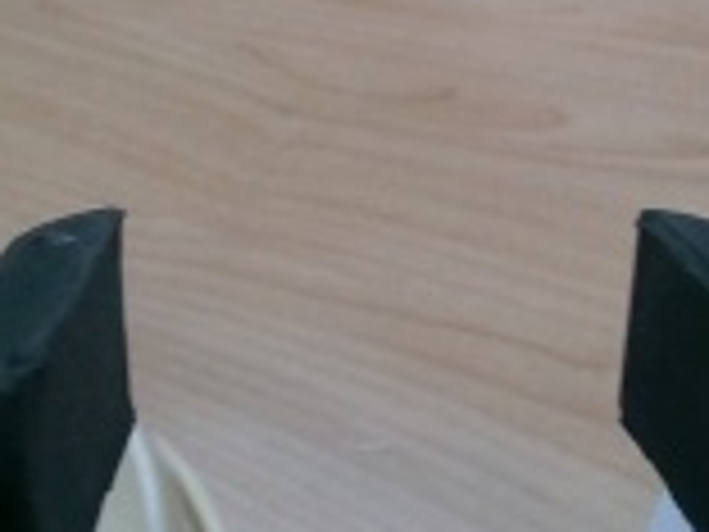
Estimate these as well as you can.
Q: Point column 574, row 393 — depth, in millimeters? Roughly is fine. Leave out the unit.
A: 266
Q: Point column 297, row 297 — depth, in millimeters? Roughly is fine. Leave out the unit.
A: 303
Q: Point column 24, row 111 — depth, in millimeters? Roughly is fine. Leave out the unit.
A: 394
Q: Point column 397, row 238 — depth, in millimeters? Roughly is fine. Leave out the unit.
A: 314
Q: Point column 334, row 502 — depth, in millimeters? Roughly is fine. Leave out the unit.
A: 254
